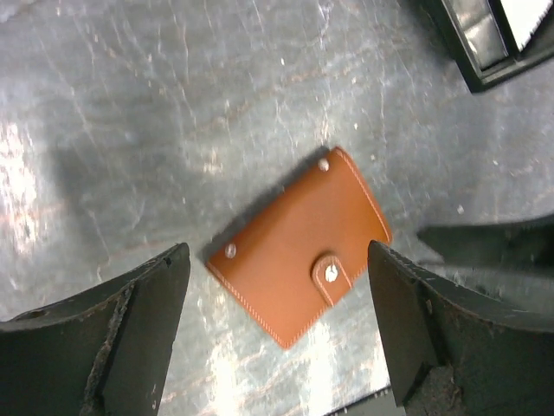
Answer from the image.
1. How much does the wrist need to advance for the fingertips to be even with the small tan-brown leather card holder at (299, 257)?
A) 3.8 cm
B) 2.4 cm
B
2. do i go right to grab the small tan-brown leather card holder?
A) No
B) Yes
B
